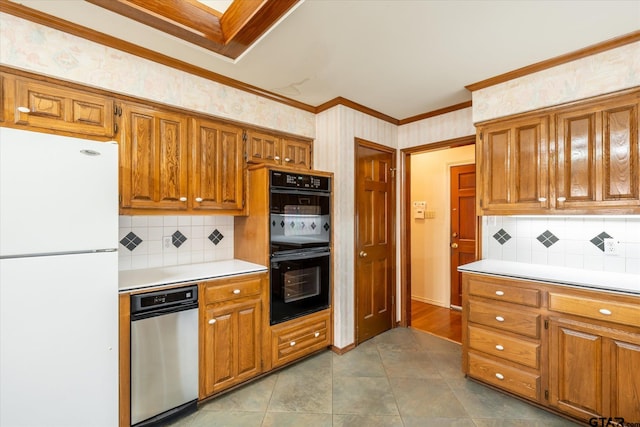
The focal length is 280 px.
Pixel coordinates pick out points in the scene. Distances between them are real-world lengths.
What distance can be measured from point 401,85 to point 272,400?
2.77 m

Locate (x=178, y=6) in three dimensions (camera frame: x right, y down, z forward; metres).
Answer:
(-0.85, -1.24, 1.71)

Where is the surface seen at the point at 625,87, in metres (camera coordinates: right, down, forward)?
(1.98, -0.82, 1.85)

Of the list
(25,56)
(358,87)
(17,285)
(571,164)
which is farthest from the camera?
(358,87)

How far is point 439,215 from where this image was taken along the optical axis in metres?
4.18

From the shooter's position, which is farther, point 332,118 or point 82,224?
point 332,118

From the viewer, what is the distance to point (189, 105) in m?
2.22

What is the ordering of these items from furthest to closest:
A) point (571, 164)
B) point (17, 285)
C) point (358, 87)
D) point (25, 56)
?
point (358, 87)
point (571, 164)
point (25, 56)
point (17, 285)

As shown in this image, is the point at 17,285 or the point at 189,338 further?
the point at 189,338

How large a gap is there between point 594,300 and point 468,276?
726 millimetres

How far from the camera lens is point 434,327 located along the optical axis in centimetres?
345

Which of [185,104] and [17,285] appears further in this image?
[185,104]

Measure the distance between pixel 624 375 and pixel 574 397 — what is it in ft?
1.04

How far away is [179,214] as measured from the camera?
7.19 ft

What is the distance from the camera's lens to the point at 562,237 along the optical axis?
2.32 metres

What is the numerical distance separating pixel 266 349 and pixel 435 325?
2216 millimetres

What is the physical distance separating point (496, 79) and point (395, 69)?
0.86m

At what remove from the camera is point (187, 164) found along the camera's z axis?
2238 millimetres

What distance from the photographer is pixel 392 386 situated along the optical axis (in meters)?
2.27

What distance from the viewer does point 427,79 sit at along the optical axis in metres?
2.41

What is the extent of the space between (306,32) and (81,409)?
2496 mm

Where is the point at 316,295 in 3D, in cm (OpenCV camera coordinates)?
(-3, 78, 271)

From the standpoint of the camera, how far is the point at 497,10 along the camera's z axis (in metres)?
1.61
